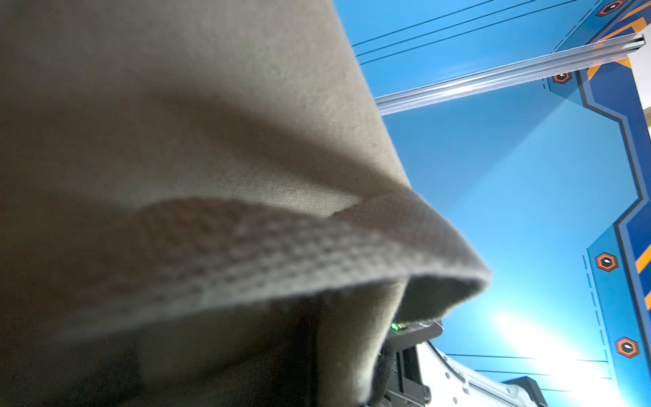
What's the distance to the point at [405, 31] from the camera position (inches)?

20.7in

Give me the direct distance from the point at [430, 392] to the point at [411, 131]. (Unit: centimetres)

71.0cm

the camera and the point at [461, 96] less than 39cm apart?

no

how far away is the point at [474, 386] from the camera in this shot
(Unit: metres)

0.255m

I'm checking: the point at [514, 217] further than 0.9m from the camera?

no

